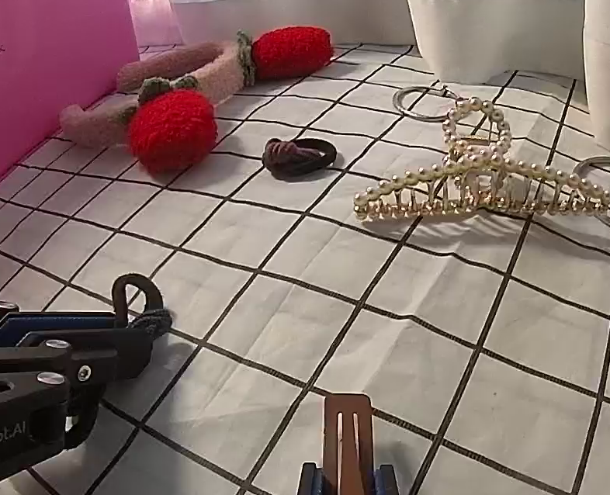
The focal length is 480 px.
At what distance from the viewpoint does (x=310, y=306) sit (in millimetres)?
182

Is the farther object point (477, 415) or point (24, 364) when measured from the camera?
point (477, 415)

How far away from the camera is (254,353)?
0.554ft

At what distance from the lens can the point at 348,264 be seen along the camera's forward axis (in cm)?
19.6

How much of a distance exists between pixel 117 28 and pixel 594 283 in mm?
443

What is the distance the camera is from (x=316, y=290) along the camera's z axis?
187mm

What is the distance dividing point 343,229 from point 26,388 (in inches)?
5.91

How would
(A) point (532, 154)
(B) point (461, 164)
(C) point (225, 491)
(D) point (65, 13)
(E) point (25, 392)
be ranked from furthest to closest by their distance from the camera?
(D) point (65, 13), (A) point (532, 154), (B) point (461, 164), (C) point (225, 491), (E) point (25, 392)

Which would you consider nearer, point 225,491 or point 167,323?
point 225,491

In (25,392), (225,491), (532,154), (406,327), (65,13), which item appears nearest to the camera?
(25,392)

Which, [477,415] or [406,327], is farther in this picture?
[406,327]

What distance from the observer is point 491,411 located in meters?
0.138

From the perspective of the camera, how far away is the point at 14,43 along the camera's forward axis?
1.012 ft

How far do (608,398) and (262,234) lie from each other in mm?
158

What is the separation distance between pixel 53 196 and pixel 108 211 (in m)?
0.067

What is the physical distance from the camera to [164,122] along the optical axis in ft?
0.853

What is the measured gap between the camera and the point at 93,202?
274mm

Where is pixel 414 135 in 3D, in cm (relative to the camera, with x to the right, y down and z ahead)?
(6.2, -6.8, 27.2)

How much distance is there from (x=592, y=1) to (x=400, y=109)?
0.143 m

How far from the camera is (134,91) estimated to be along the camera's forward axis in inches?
16.47

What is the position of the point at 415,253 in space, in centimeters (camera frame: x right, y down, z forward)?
(4.6, 0.2, 19.7)

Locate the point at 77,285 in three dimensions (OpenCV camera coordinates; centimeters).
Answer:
(-11.2, 1.3, 21.8)

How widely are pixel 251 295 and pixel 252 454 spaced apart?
6.9 centimetres
